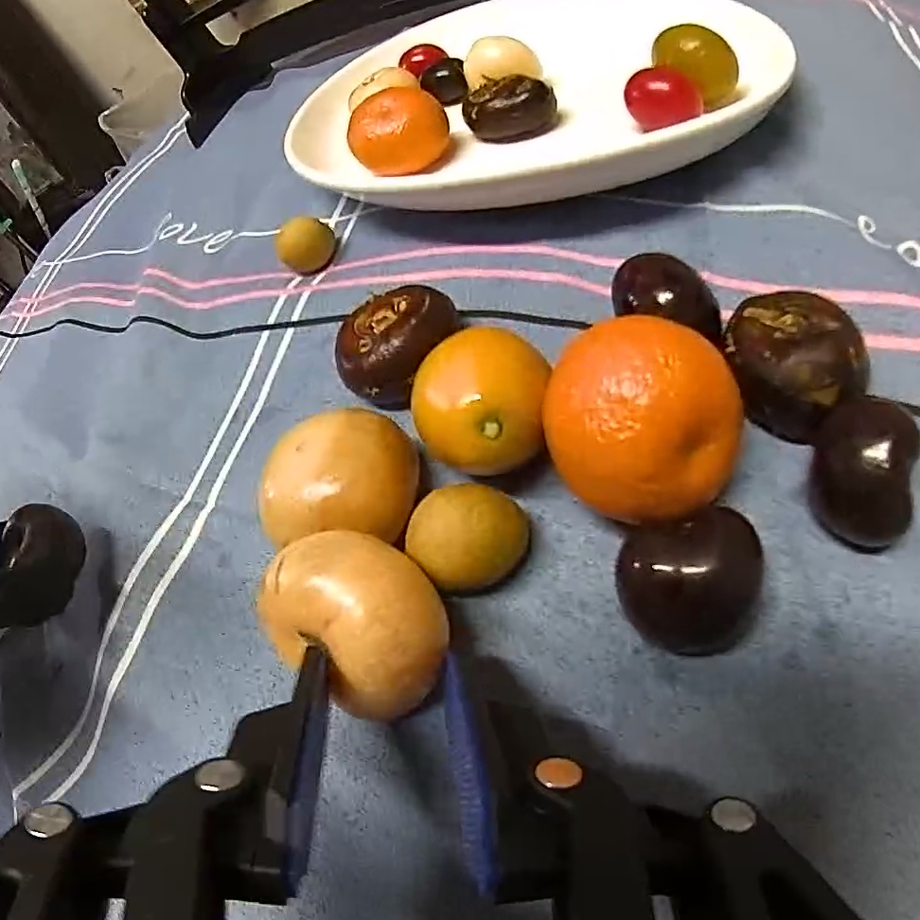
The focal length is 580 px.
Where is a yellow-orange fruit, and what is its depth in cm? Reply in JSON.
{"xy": [482, 399], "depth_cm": 12.7}
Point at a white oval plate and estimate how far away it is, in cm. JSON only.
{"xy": [492, 183], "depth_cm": 16.4}
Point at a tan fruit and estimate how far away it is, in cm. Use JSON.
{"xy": [356, 619], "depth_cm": 11.7}
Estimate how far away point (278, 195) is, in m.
0.285
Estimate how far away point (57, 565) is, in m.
0.169
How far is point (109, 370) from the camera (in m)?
0.270
